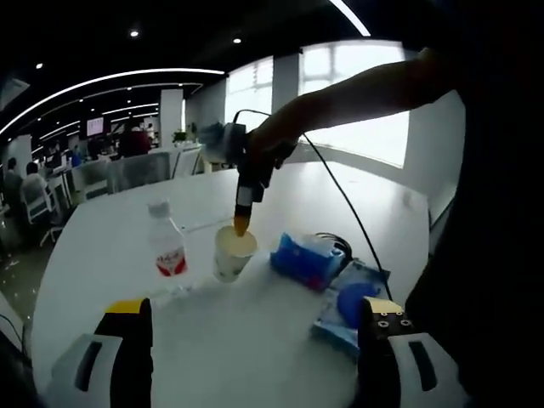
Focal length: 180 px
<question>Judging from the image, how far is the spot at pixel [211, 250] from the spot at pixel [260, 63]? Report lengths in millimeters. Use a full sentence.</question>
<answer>Measured in 3D, the distance from the spot at pixel [211, 250] to the spot at pixel [260, 63] is 4268 millimeters.</answer>
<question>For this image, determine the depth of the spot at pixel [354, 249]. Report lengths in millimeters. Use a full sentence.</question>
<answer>The distance from the camera to the spot at pixel [354, 249] is 438 millimeters.</answer>
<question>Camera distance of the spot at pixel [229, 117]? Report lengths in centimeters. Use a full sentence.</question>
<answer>Relative to the camera, the spot at pixel [229, 117] sits at a depth of 416.4 centimeters.</answer>
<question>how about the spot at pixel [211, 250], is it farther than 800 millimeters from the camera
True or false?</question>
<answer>False</answer>
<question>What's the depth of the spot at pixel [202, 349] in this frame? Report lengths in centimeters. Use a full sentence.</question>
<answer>In this image, the depth of the spot at pixel [202, 349] is roughly 20.1 centimeters.</answer>
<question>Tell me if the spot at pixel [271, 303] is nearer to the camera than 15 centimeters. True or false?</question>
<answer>False</answer>
